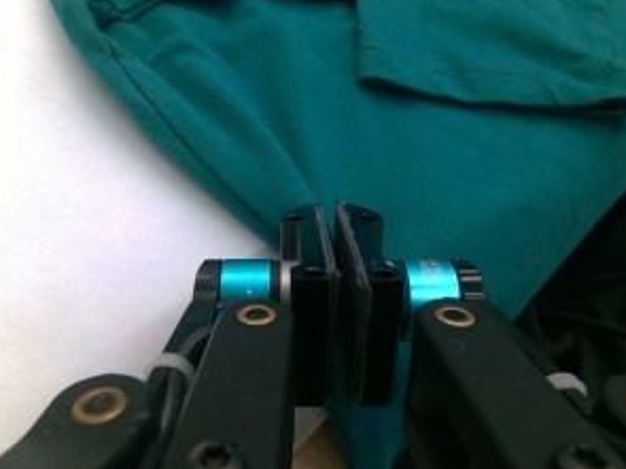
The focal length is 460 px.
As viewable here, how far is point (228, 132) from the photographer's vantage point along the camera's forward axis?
12.0 centimetres

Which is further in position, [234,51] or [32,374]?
[234,51]

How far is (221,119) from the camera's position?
0.12 meters

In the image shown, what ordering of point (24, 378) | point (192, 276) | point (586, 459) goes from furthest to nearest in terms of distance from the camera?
point (192, 276) > point (24, 378) > point (586, 459)

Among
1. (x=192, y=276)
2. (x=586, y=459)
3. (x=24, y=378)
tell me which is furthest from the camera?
(x=192, y=276)

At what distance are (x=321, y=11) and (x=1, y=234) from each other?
0.415 ft

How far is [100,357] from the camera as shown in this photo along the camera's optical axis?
0.358ft

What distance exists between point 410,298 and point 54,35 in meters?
0.14

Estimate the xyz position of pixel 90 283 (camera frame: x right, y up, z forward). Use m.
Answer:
(-0.057, -0.012, 0.113)

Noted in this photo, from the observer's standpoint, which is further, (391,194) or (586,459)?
(391,194)

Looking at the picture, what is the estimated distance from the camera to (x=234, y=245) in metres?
0.12

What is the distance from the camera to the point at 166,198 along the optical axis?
129mm

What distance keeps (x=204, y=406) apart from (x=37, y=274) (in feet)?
0.26

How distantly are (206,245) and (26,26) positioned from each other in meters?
0.10

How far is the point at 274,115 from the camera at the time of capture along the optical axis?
13.1cm

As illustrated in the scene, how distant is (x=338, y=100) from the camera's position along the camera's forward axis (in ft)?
0.48

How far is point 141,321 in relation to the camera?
0.12 metres

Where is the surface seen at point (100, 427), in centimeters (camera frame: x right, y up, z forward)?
(-2.5, -2.3, 5.2)

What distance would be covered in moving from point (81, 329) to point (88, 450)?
68 mm

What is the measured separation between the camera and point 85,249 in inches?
4.59

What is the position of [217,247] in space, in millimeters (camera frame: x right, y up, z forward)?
(-26, -3, 122)

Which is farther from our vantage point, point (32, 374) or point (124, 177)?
point (124, 177)
